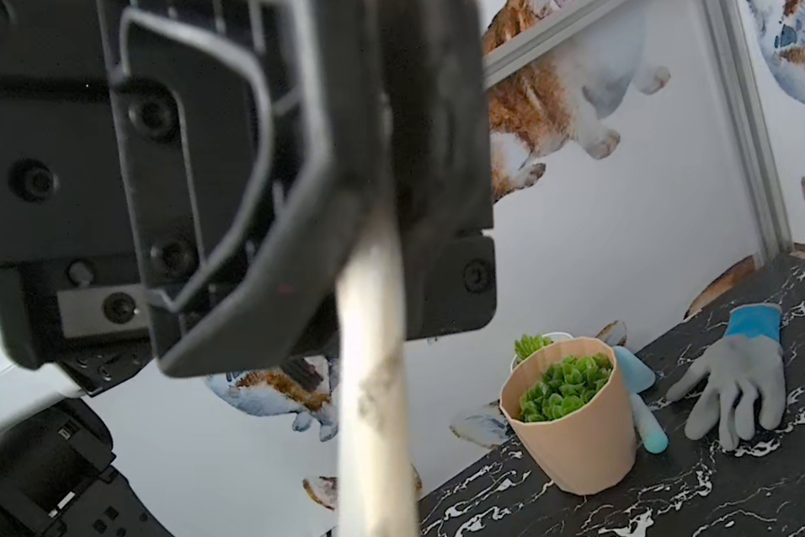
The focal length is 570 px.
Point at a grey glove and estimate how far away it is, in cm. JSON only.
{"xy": [743, 368], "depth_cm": 64.3}
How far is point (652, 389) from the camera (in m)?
0.72
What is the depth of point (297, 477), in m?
0.79
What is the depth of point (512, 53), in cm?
66.4
